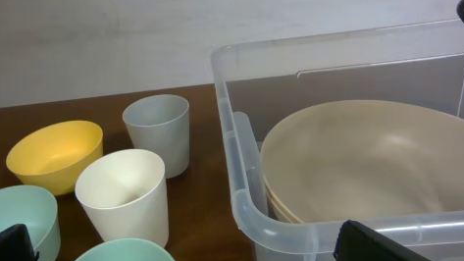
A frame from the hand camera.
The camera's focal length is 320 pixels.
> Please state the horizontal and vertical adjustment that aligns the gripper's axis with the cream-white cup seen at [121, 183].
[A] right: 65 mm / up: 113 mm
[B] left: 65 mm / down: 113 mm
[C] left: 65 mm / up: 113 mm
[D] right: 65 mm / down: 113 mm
B
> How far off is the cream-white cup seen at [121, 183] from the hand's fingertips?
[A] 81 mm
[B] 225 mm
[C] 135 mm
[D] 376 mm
B
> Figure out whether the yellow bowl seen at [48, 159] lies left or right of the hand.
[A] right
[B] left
B
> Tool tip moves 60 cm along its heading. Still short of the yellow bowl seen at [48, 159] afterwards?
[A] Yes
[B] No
B
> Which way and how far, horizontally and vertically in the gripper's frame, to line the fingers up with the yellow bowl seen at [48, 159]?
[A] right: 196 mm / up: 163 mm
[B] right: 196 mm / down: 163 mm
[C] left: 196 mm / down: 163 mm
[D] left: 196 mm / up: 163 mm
C
